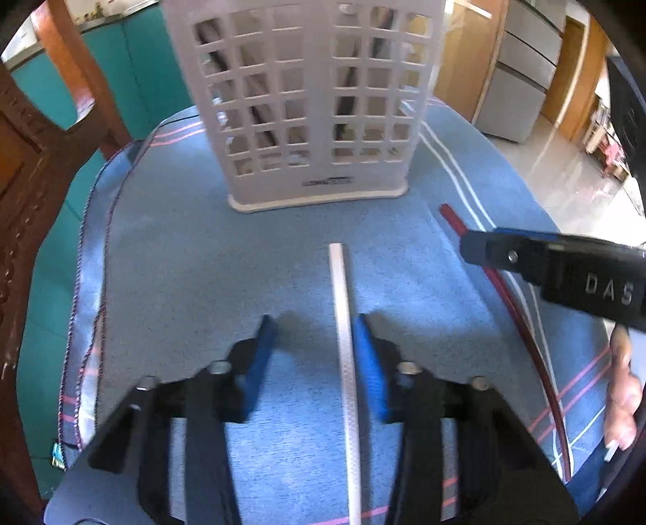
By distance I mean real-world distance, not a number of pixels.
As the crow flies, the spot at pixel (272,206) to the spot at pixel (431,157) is 15 cm.
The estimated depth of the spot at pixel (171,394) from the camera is 7 cm.
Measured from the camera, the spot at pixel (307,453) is 9 cm away.
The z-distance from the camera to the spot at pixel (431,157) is 19 cm.
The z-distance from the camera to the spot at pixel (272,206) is 17 cm.
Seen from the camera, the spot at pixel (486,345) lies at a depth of 11 cm.
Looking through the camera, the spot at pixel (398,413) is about 6 cm away.
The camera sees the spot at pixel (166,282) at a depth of 14 cm.
